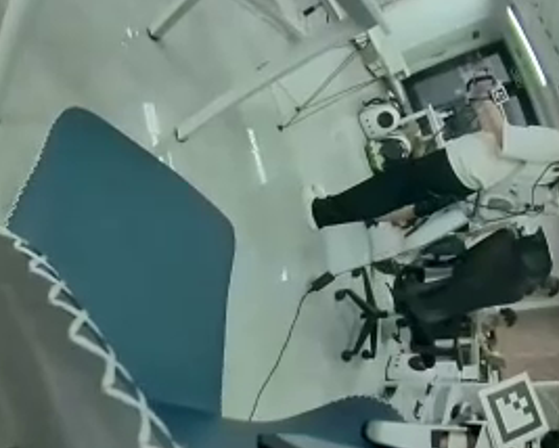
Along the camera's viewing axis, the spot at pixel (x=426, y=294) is 1.76 m out.
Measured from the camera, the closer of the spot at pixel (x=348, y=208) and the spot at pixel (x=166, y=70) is the spot at pixel (x=166, y=70).
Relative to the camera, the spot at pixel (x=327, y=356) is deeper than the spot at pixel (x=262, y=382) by 0.53 m.
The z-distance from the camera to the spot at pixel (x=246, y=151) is 1.54 m.
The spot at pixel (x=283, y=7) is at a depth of 0.84 m.
